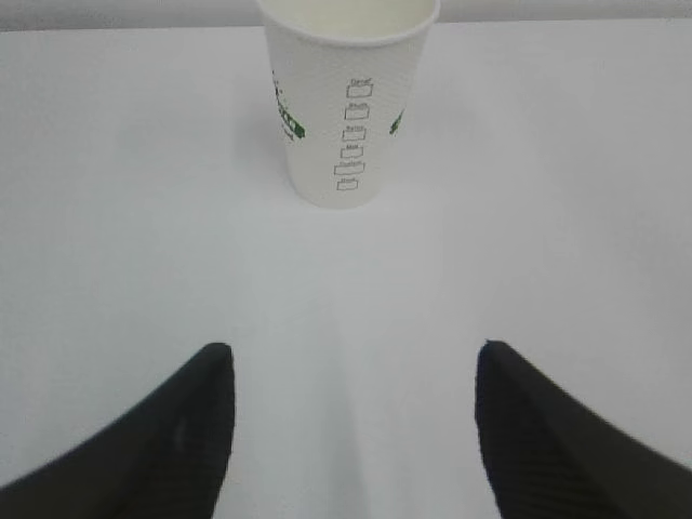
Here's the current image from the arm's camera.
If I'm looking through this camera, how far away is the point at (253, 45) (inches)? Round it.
17
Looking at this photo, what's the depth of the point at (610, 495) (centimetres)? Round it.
7
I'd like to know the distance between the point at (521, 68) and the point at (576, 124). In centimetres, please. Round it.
8
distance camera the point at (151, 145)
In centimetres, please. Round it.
34
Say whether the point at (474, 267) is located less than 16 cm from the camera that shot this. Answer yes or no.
no
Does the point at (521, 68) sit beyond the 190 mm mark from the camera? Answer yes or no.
yes
